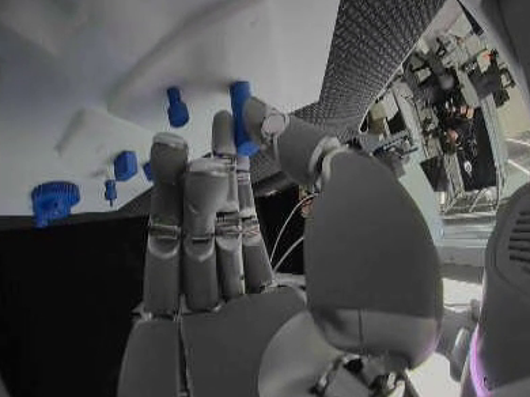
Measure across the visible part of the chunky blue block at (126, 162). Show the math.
Actual size ≈ 2.0 cm
Endpoints: (126, 151), (126, 180)
Apparent size = 180 − 151 = 29 px
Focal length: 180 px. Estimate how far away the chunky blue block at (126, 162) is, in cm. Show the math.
Distance = focal length × actual size ÷ apparent size = 180 × 2.0 ÷ 29 = 12.4 cm
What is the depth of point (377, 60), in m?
0.181
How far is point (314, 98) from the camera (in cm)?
21.5
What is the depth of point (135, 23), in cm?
5.7
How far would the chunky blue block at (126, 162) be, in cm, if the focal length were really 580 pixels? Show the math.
Distance = focal length × actual size ÷ apparent size = 580 × 2.0 ÷ 29 = 40.0 cm
